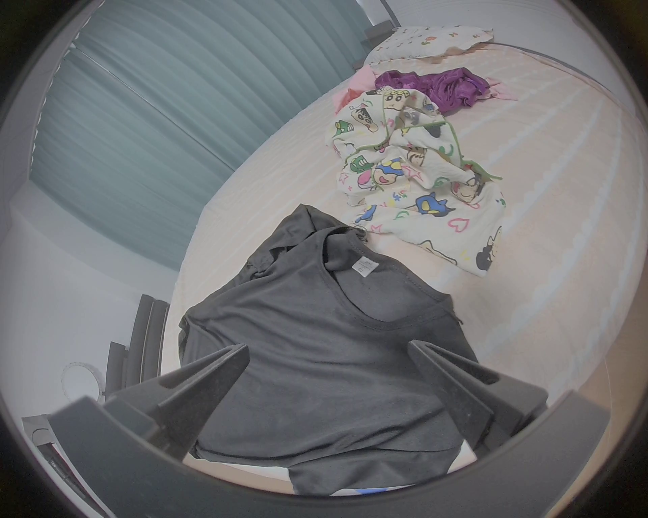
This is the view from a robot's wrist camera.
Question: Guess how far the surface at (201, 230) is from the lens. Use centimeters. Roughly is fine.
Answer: 87 cm

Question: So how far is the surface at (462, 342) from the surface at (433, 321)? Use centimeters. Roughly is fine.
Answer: 3 cm

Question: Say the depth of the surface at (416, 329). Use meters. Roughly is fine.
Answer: 0.14 m

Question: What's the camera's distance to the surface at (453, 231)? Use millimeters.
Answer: 147 mm

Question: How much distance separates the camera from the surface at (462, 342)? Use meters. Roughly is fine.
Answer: 0.11 m

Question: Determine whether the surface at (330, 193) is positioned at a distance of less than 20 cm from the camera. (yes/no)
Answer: no

